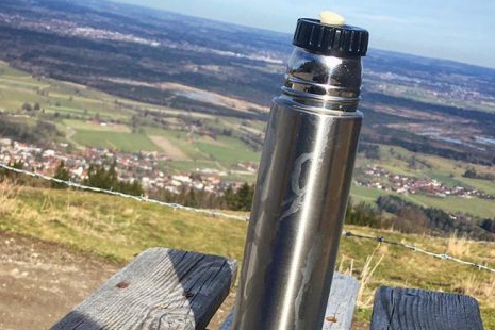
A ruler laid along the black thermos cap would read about 5.0 cm.
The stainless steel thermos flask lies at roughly 81.9 cm from the camera.
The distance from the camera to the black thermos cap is 78.0 cm.
